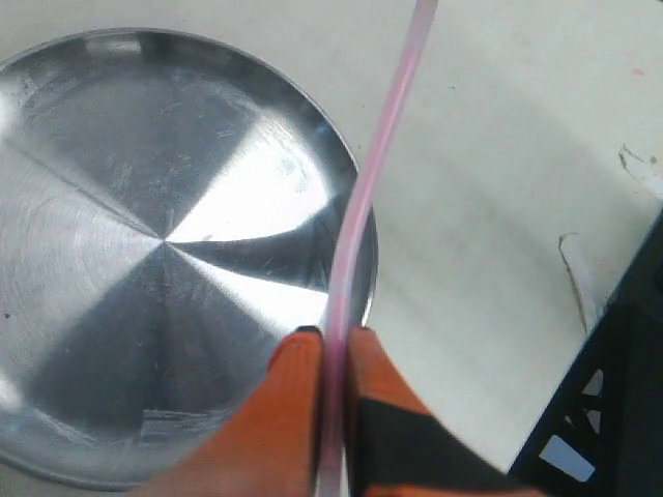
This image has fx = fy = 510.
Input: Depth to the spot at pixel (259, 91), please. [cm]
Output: 33.3 cm
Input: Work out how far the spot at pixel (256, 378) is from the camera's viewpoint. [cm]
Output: 30.0 cm
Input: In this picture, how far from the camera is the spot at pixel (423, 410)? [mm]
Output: 82 mm
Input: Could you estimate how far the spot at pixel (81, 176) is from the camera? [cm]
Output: 29.8 cm
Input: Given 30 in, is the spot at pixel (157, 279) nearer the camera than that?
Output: yep
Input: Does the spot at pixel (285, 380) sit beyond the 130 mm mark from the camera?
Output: nope
